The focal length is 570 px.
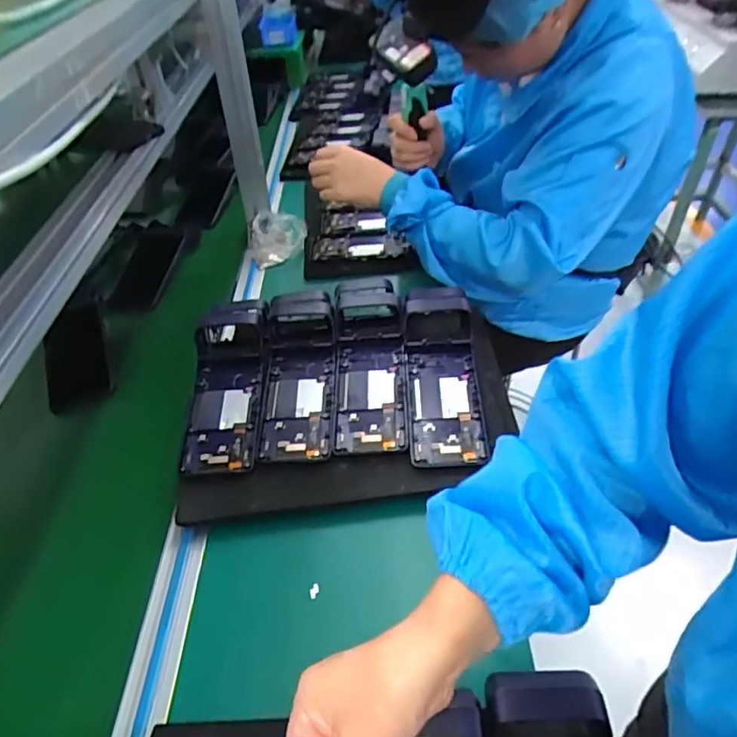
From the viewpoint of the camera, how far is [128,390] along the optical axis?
31.51 inches

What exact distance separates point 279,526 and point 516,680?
0.26 m

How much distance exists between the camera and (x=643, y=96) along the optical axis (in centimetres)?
74.8

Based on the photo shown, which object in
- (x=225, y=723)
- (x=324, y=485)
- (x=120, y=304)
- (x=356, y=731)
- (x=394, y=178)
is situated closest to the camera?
(x=356, y=731)

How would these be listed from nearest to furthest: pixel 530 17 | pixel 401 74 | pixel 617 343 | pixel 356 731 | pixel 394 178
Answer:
pixel 356 731
pixel 617 343
pixel 530 17
pixel 401 74
pixel 394 178

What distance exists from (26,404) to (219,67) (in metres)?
0.53

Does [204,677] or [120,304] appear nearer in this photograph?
[204,677]

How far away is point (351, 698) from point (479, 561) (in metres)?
0.10

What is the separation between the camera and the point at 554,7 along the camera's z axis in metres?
0.69

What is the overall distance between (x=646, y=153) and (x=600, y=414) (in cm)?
60.1

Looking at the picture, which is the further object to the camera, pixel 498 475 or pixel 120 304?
pixel 120 304

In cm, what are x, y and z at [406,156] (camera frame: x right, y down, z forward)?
(6.1, -34.3, 92.0)

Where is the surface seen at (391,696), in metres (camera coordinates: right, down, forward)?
(0.012, 0.172, 0.299)

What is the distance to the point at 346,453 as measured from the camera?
1.984 ft

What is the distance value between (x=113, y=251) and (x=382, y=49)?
22.82 inches

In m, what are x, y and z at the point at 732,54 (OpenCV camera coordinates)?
(1.124, -0.972, 1.763)

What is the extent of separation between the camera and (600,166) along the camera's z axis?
73.5 centimetres

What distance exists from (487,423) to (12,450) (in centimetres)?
58.4

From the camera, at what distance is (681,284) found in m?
0.29

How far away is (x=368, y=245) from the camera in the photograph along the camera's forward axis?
93.9cm

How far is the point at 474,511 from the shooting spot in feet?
1.09

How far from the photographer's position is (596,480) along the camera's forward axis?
1.072 feet

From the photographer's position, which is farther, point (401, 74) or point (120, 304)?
point (120, 304)
